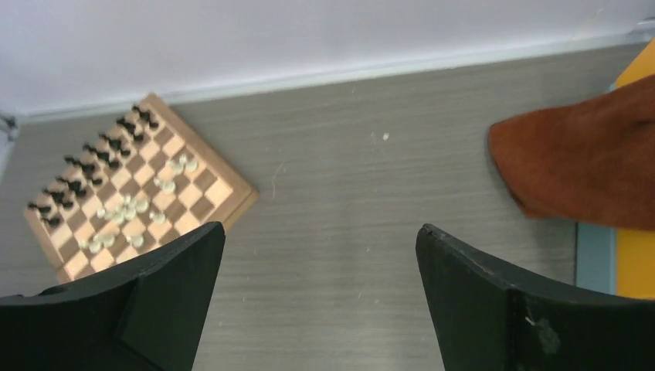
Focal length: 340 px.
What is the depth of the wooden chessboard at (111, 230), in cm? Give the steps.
Physical size ≈ 28.7 cm
Edges: (59, 278), (206, 144)
Size in pixels = sqrt((206 - 59)^2 + (278 - 144)^2) = 199 px
Depth = focal length * physical size / size in pixels = 340 * 28.7 / 199 = 49.0 cm
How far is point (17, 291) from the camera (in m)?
0.518
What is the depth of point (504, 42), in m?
0.480
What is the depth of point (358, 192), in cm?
45.6
